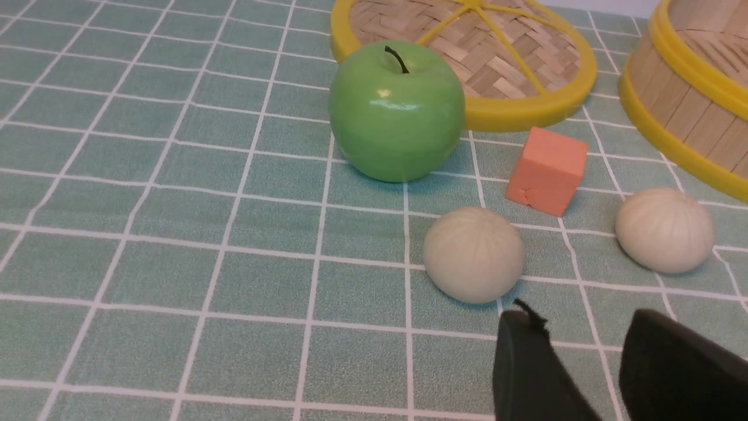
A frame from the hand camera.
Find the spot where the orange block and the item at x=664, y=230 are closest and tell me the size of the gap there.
0.027 meters
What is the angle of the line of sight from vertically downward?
45°
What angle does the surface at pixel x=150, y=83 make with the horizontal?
0°
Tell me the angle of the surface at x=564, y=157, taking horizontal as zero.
1°
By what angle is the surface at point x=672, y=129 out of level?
88°
